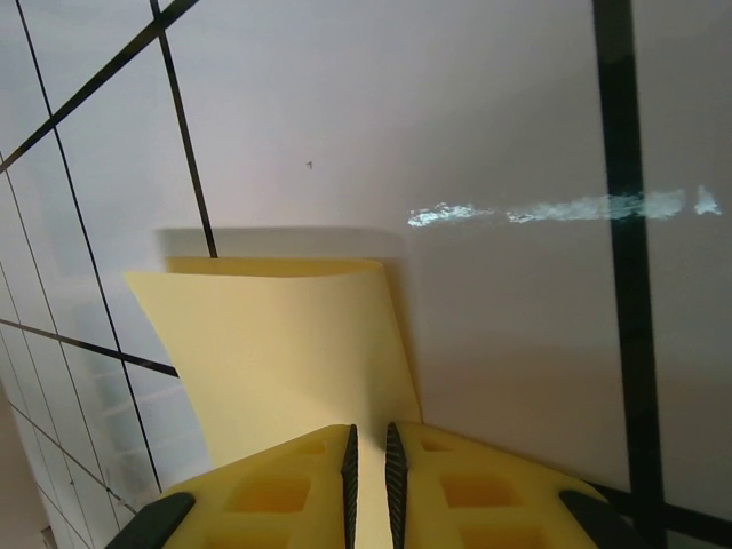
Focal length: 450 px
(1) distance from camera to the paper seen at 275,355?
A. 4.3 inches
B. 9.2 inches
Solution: A. 4.3 inches
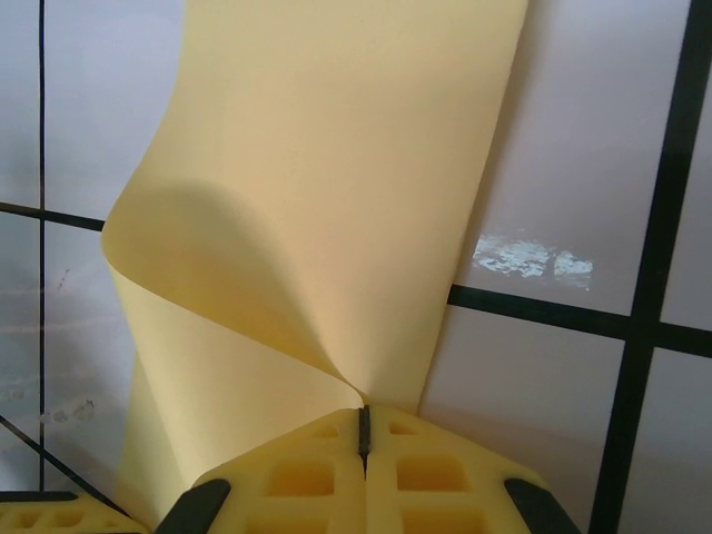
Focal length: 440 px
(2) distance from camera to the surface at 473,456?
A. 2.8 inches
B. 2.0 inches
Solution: A. 2.8 inches
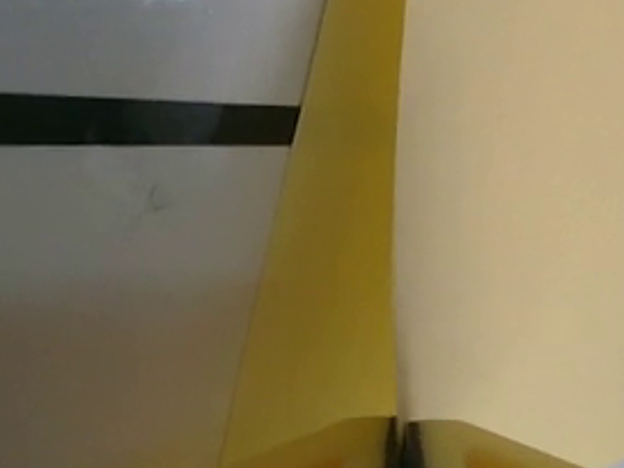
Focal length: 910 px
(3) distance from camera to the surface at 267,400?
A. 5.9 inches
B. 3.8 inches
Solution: B. 3.8 inches
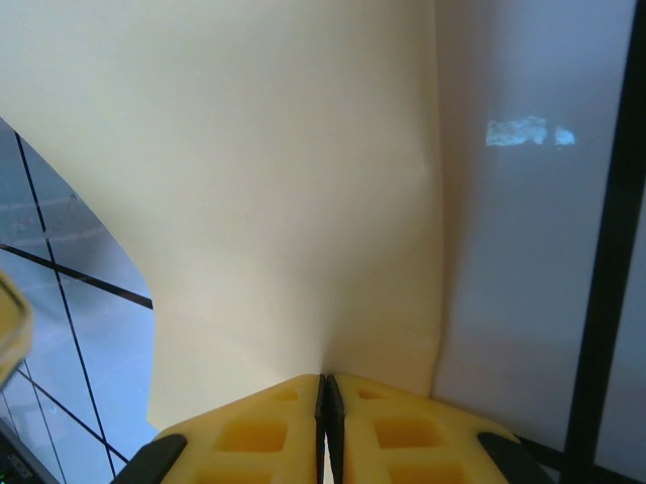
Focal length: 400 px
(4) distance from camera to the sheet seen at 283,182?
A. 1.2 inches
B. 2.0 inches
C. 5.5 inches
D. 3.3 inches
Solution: D. 3.3 inches
